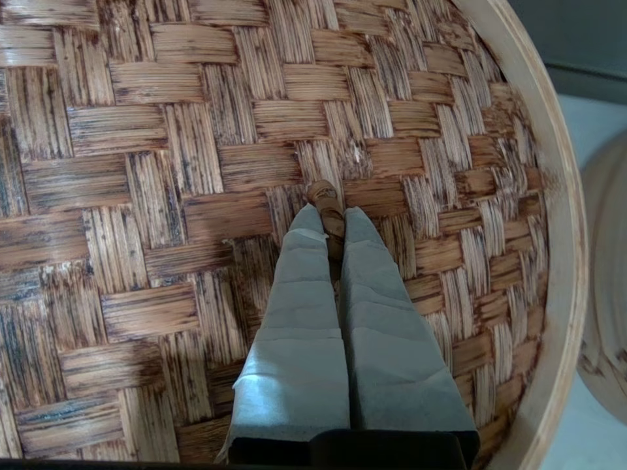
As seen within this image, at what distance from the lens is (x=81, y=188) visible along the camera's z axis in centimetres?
11.4

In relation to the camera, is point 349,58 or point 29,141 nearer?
point 29,141

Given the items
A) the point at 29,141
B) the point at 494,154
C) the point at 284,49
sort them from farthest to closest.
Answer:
the point at 494,154 > the point at 284,49 > the point at 29,141

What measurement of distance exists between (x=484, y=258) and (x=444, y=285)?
0.020 m

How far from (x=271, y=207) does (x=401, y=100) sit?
0.062m

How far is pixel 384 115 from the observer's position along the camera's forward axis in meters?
0.150

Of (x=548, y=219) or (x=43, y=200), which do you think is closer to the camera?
(x=43, y=200)

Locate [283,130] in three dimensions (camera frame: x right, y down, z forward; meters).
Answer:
(-0.010, -0.033, 0.136)

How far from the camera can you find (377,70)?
0.492ft

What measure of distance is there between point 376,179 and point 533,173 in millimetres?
72

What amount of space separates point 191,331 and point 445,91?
124 millimetres

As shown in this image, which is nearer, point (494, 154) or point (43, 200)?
point (43, 200)

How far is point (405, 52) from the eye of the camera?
155 mm

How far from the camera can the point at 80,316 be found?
0.117 metres

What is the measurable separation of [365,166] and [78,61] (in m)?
0.093

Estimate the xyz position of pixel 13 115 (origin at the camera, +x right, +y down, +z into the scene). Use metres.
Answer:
(-0.081, -0.032, 0.112)

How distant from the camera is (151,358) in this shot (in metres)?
0.123

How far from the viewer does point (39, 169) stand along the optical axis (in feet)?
0.368

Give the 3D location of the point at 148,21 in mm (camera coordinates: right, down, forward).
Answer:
(-49, -64, 126)

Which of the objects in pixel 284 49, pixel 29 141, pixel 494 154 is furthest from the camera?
pixel 494 154

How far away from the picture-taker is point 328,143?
0.142m

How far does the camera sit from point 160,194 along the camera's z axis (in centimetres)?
12.1

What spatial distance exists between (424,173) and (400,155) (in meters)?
0.012
